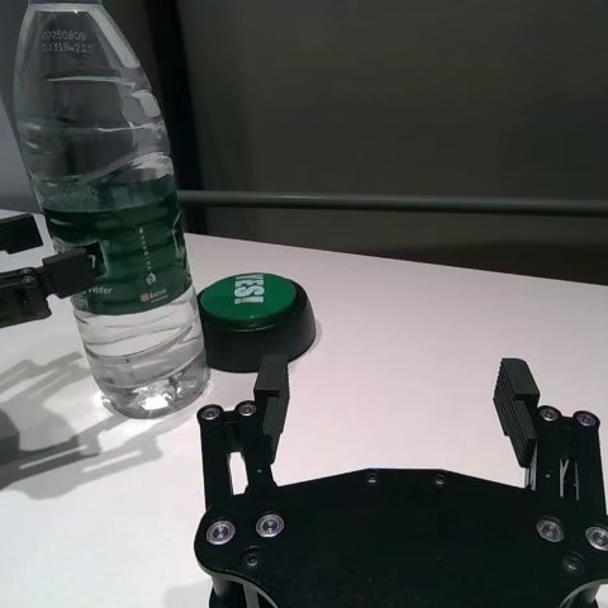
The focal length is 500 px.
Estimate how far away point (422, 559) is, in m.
0.10
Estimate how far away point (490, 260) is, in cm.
97.3
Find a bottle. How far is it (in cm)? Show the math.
Pixel: (91, 127)
Endpoints: (46, 223), (174, 182)
Apparent span = sqrt((174 - 46)**2 + (223 - 182)**2) = 134 px
Physical span ~ 6.0 cm
Depth = focal length * physical span / apparent span = 500 * 6.0 / 134 = 22.4 cm
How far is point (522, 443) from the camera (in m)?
0.14
